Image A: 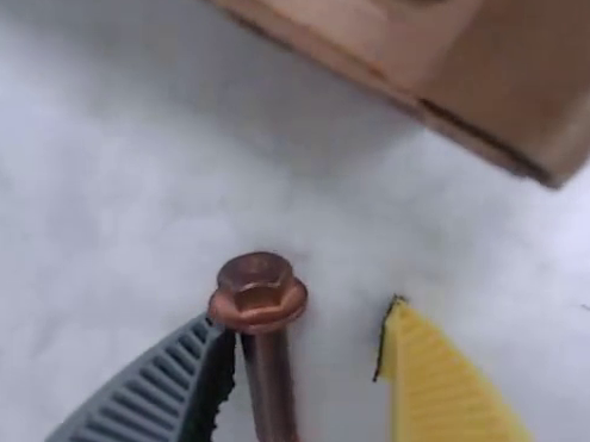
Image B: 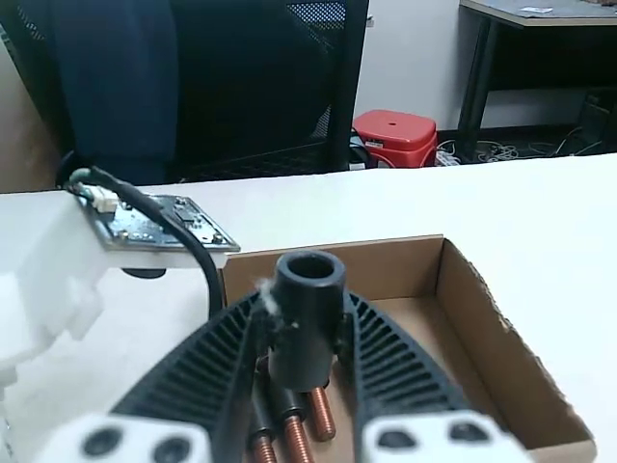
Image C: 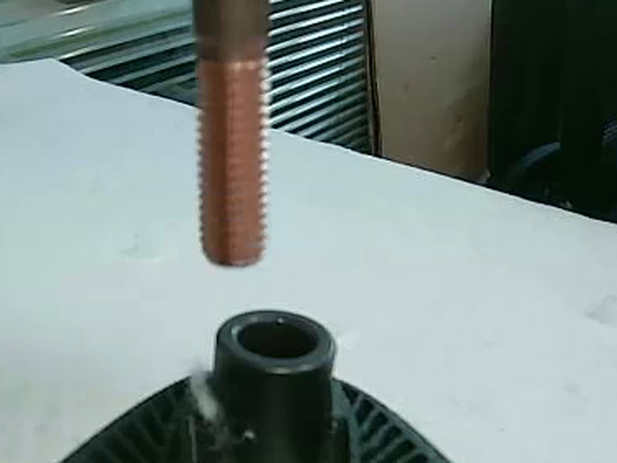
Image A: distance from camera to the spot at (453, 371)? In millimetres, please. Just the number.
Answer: 102
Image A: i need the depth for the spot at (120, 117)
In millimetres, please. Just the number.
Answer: 112
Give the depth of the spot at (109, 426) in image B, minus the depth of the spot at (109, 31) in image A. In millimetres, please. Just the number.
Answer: -32
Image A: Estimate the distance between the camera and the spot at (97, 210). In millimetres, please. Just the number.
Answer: 119
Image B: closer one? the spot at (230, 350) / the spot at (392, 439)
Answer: spot at (392, 439)
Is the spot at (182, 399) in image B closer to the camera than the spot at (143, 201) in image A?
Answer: Yes
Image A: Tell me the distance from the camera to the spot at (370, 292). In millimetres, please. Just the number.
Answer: 124
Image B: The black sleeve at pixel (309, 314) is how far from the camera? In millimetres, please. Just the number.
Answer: 117
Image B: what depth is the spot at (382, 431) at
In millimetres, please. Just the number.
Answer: 75
